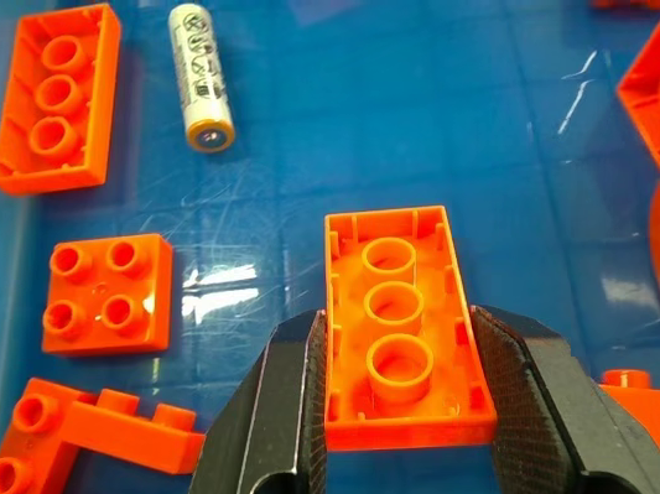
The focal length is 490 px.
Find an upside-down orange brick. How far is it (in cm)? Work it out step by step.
Pixel: (403, 328)
Edges: (326, 331), (471, 325)
Size in the image = √((471 − 326)² + (331 − 325)²) = 145 px
True size ≈ 2.9 cm
Distance = focal length × true size ÷ size in the image = 490 × 2.9 ÷ 145 = 9.8 cm
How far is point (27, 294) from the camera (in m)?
0.14
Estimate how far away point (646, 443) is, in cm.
6.1
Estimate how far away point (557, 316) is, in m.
0.12
